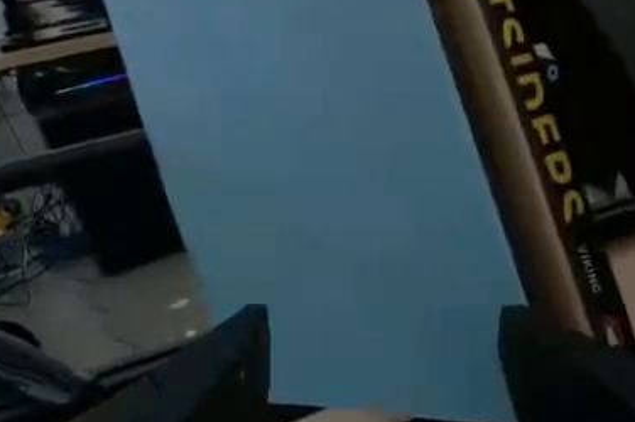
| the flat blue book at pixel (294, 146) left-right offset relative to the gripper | 2.3 cm left |
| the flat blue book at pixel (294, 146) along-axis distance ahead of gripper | 7.8 cm |
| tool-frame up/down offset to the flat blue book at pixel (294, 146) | 2.2 cm up |
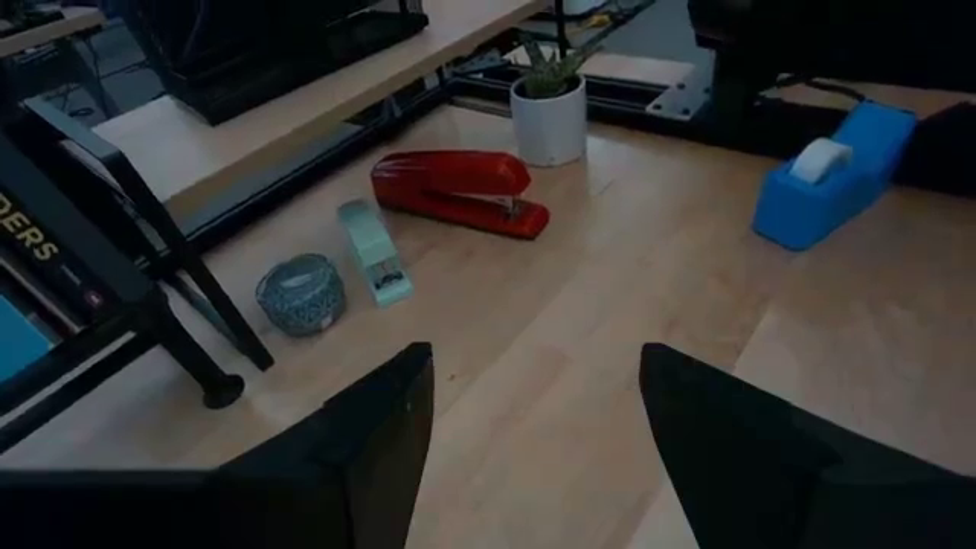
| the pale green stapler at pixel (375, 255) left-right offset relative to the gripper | 10.0 cm left |
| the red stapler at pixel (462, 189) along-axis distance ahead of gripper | 33.7 cm |
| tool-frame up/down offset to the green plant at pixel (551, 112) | 4.5 cm up |
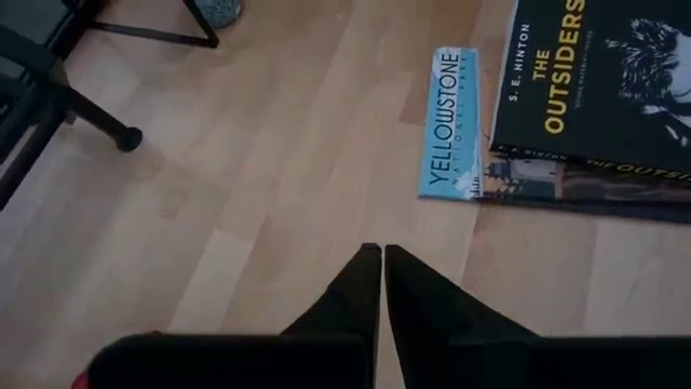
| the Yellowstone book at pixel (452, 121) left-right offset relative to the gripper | 8.3 cm right |
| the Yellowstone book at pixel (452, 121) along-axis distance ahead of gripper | 22.3 cm |
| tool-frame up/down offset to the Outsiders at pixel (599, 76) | 5.3 cm up |
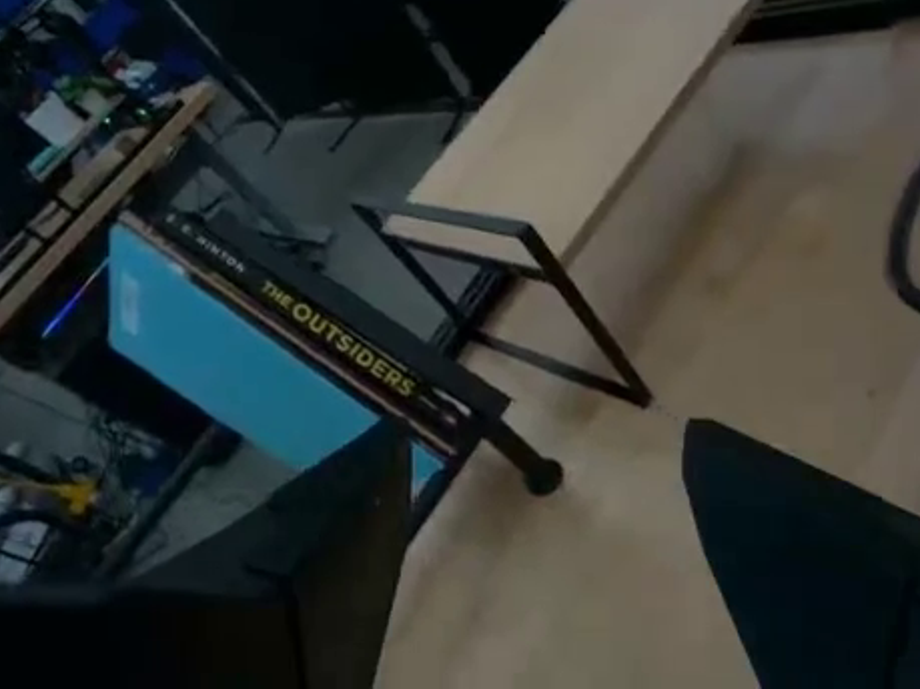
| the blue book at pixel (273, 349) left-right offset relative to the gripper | 13.1 cm left |
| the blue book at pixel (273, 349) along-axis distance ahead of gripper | 24.5 cm |
